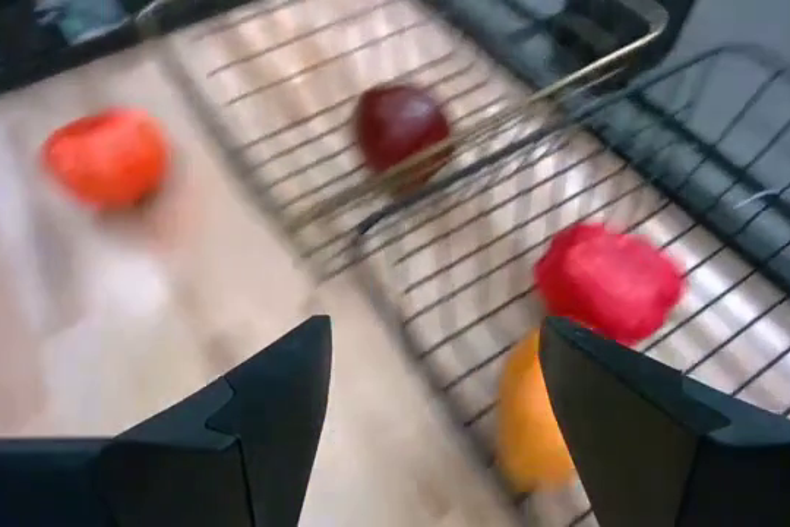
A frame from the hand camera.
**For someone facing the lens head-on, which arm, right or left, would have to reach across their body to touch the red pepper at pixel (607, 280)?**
right

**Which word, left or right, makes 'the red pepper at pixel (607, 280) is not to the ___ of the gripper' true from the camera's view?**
left

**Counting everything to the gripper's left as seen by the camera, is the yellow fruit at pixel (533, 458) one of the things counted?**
no

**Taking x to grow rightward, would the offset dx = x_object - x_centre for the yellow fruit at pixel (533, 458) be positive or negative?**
positive

